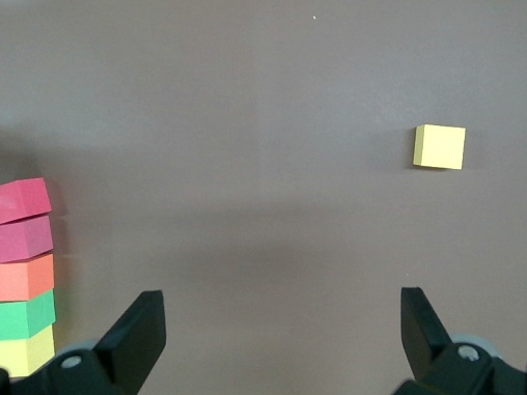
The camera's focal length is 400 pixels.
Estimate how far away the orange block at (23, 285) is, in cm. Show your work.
Real size ≈ 6.4 cm
Edges: (18, 261), (26, 300)
Size in pixels = √((26 - 18)² + (300 - 261)²) = 40 px
Distance from the camera = focal length × real size / size in pixels = 400 × 6.4 / 40 = 64.0 cm
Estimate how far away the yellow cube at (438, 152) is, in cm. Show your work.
Real size ≈ 6.2 cm
Edges: (437, 167), (441, 126)
Size in pixels = √((441 - 437)² + (167 - 126)²) = 41 px
Distance from the camera = focal length × real size / size in pixels = 400 × 6.2 / 41 = 60.5 cm
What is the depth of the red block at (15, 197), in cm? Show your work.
Real size ≈ 5.9 cm
Edges: (12, 181), (21, 218)
Size in pixels = √((21 - 12)² + (218 - 181)²) = 38 px
Distance from the camera = focal length × real size / size in pixels = 400 × 5.9 / 38 = 62.1 cm
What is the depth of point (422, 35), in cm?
65.5
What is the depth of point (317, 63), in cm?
66.5
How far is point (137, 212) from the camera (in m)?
0.685
